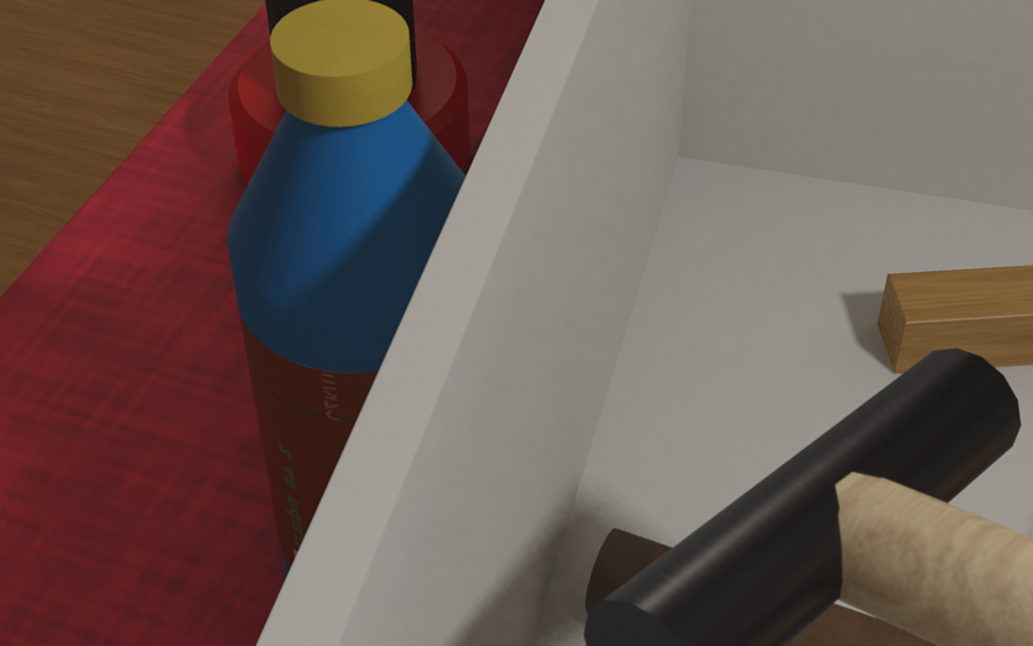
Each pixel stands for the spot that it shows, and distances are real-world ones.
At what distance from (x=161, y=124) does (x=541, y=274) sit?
305 mm

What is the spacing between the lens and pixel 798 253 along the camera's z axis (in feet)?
1.839

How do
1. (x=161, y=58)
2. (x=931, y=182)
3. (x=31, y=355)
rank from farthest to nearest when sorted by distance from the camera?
(x=161, y=58), (x=931, y=182), (x=31, y=355)

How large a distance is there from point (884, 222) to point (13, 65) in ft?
4.646

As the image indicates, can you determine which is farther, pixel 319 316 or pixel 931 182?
pixel 931 182

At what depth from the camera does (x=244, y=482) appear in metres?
0.491

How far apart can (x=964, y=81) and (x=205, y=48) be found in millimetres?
1373

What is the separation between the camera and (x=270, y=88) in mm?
579

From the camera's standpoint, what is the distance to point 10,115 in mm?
1717

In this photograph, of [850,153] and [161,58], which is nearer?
[850,153]

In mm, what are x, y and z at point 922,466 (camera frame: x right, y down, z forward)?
(80, 28, 317)

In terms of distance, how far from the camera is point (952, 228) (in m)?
0.569

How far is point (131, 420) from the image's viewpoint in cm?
51.0

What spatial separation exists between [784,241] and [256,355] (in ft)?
0.782

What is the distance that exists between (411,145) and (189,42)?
152.0 cm

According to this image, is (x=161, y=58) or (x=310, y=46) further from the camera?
(x=161, y=58)

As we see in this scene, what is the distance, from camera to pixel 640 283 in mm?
550

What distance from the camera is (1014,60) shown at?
537 mm

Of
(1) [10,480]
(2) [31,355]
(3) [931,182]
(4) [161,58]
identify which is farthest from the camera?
(4) [161,58]

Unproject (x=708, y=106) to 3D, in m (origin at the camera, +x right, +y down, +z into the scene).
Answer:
(0.070, -0.078, 0.581)

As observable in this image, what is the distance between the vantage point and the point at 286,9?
1.772 ft

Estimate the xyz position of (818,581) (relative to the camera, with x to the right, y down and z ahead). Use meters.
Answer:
(0.055, 0.047, 0.294)

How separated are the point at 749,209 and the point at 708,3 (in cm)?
7.6
